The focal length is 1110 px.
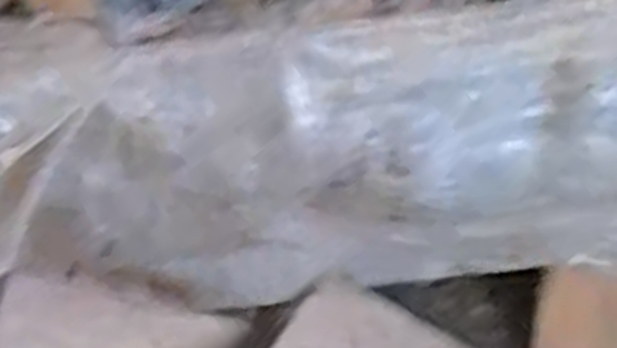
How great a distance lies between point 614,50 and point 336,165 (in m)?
0.241

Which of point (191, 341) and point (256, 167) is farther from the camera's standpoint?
point (191, 341)

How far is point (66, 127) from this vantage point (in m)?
0.853

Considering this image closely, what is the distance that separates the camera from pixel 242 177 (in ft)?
2.983

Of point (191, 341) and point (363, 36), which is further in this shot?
point (191, 341)

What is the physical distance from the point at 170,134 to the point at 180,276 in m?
0.202

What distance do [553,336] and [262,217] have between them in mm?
411

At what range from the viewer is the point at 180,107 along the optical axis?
87.3 centimetres

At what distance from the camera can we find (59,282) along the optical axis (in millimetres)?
1044

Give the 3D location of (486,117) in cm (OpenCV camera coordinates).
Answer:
(14.4, -4.5, 92.6)

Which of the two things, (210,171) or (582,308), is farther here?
(582,308)

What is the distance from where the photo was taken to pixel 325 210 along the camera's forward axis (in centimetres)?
96.4

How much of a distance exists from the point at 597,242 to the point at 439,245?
14.0 cm

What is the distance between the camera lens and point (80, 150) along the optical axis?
2.843ft

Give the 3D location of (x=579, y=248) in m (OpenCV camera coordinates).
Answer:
(0.246, 0.069, 1.040)

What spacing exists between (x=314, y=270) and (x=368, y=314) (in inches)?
2.60

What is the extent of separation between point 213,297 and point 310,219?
0.153 metres

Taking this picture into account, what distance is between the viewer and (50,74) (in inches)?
33.26

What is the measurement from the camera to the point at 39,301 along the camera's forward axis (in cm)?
104.7

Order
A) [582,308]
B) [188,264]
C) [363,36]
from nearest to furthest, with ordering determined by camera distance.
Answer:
[363,36] → [188,264] → [582,308]

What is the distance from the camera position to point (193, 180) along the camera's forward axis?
0.901m

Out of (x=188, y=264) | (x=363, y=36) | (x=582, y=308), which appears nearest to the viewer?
(x=363, y=36)

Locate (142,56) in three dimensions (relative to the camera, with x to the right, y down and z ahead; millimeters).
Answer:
(-127, -90, 848)
